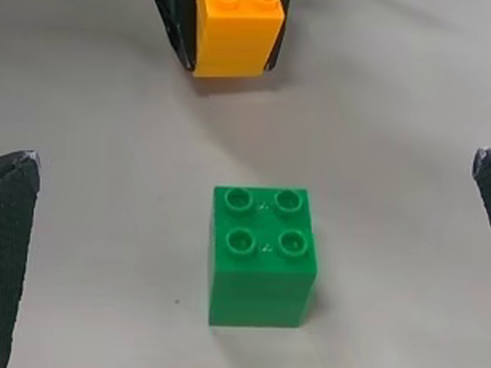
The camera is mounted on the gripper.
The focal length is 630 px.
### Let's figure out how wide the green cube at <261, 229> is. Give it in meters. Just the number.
0.030

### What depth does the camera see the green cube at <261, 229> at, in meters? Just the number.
0.187

